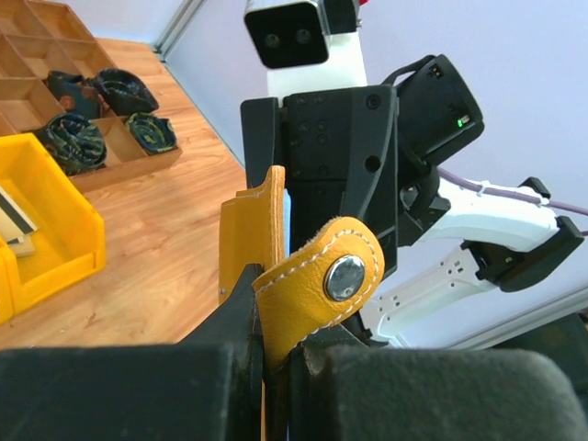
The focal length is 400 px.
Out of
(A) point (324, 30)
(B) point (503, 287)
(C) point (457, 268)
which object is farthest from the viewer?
(C) point (457, 268)

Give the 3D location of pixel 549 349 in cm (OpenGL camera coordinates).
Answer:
(151.5, -76.5, -236.6)

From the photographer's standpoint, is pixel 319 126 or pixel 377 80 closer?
pixel 319 126

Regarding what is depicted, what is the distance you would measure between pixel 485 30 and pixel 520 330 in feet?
2.001

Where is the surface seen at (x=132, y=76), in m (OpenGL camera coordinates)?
(-0.286, 0.255, -0.693)

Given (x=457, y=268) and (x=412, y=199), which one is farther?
(x=457, y=268)

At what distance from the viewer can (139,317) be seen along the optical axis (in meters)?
0.519

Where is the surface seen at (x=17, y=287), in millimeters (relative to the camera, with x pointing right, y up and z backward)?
(-275, -66, -382)

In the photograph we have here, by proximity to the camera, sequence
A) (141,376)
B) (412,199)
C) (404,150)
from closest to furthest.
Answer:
(141,376) → (404,150) → (412,199)

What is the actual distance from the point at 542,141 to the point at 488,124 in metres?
0.101

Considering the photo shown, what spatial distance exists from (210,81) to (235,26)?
14.4 cm

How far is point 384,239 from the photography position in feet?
0.723

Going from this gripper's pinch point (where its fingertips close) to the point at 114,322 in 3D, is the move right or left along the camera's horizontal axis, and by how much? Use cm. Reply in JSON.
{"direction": "left", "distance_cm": 22.2}

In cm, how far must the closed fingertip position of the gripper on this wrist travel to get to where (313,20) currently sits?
13.6

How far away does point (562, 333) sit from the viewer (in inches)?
96.46

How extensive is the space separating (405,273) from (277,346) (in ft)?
2.959

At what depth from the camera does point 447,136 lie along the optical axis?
281mm

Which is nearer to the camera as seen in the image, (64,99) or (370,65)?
(64,99)

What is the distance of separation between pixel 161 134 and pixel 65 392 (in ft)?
2.300

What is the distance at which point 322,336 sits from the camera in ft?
0.273

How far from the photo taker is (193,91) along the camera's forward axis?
3.332ft

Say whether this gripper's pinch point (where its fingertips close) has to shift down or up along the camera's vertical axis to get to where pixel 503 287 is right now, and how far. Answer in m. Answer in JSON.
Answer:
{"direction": "down", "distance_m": 0.065}

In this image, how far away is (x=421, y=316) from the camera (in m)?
0.590

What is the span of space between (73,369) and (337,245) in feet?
0.187

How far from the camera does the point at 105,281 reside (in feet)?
1.687

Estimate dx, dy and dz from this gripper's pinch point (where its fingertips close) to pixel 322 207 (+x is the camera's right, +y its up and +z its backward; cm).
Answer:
(2.1, 2.8, -7.7)

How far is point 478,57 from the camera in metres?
0.755
